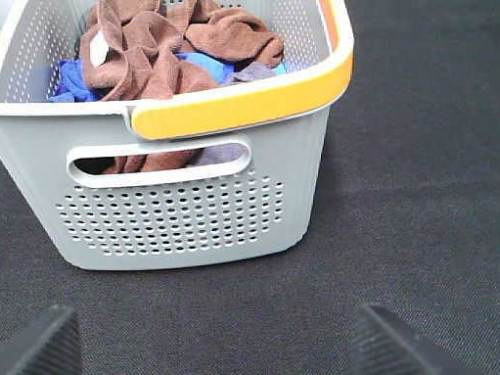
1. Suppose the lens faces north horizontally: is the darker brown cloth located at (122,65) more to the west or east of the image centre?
west
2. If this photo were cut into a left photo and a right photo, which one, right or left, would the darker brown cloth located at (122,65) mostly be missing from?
right
